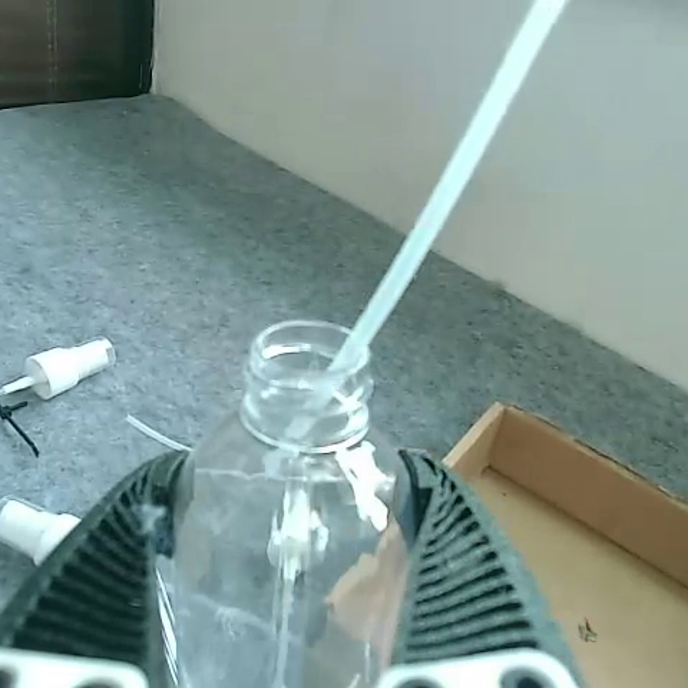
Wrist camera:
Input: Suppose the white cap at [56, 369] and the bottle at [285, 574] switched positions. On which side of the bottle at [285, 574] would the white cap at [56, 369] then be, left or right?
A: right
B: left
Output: A: right
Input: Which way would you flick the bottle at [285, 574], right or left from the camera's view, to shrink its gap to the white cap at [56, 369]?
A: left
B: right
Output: A: left
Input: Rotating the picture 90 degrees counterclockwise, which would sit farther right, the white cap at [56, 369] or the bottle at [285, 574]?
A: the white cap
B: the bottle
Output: B: the bottle
